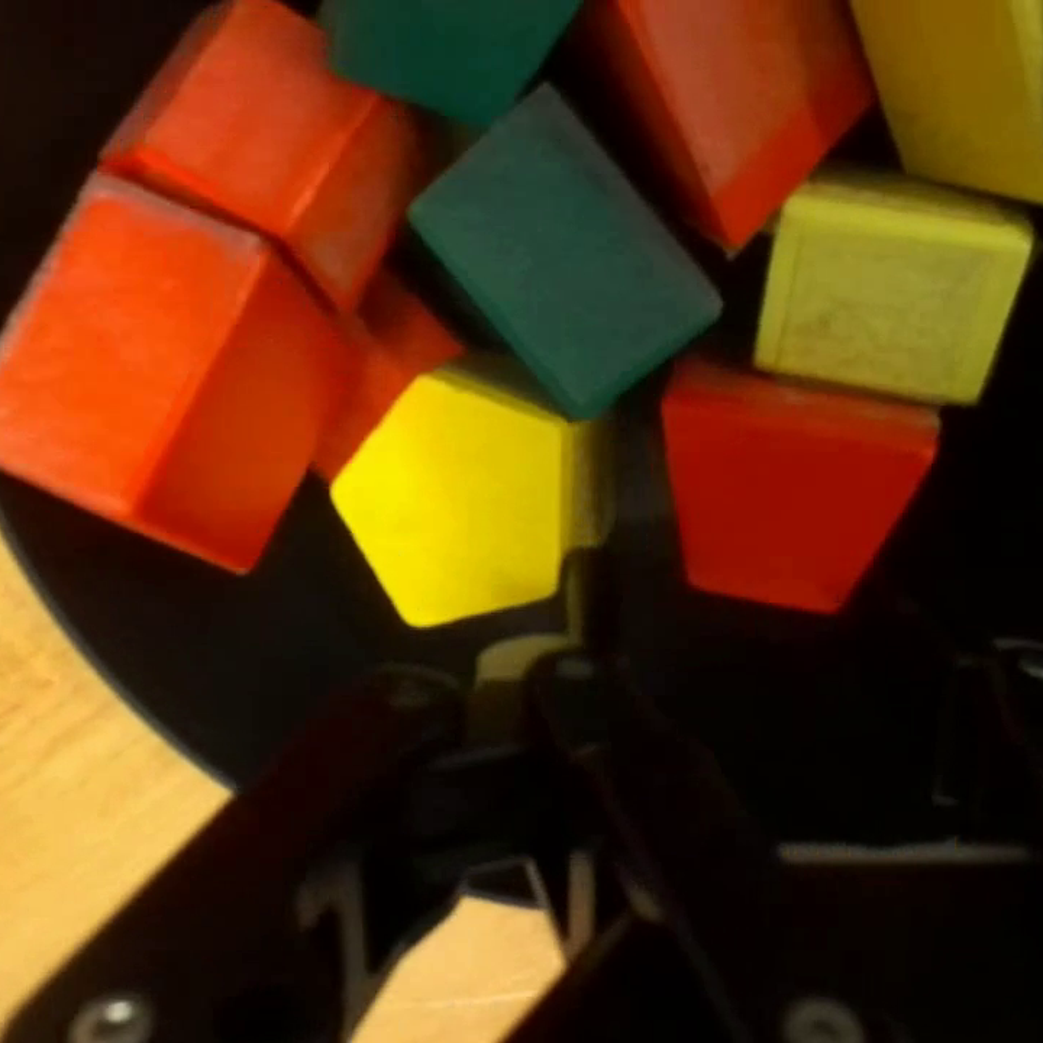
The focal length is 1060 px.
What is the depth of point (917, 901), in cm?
9.0
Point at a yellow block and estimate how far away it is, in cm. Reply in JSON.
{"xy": [1007, 74], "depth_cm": 12.9}
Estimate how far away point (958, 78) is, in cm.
13.3
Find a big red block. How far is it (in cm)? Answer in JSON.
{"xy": [254, 135], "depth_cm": 12.6}
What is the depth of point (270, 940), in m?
0.083
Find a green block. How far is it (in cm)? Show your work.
Pixel: (538, 226)
Endpoints: (473, 146), (652, 368)
Apparent size = √((652 − 473)² + (368 − 146)²) = 285 px
Physical size ≈ 3.8 cm
Depth = focal length × physical size / apparent size = 1060 × 3.8 / 285 = 14.1 cm
